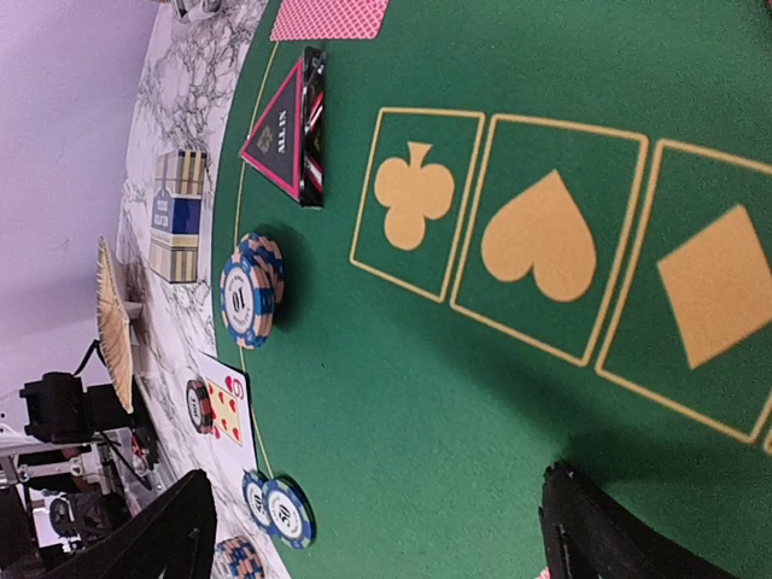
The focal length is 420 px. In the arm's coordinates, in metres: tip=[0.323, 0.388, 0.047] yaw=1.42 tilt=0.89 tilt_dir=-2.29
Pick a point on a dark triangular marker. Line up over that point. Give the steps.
Dark triangular marker: pixel (282, 147)
Spot straight below the gripper: (458, 456)
Gap right in the picture ≈ -0.076 m
Gap up in the picture ≈ 0.108 m
Picture right, in the arm's axes = (cos(yaw), sin(yaw)) = (cos(1.42), sin(1.42)) = (0.150, 0.989)
Picture up, in the arm's axes = (-sin(yaw), cos(yaw)) = (-0.989, 0.150)
Move = gap right × picture right + gap up × picture up = -0.076 × (0.150, 0.989) + 0.108 × (-0.989, 0.150) = (-0.118, -0.059) m
Goal = tip + move = (0.323, 0.388) + (-0.118, -0.059) = (0.205, 0.329) m
Length of the move = √((-0.118)² + (-0.059)²) = 0.132 m
Lined up before moving (within 0.02 m)? 0.132 ≥ 0.02, so no
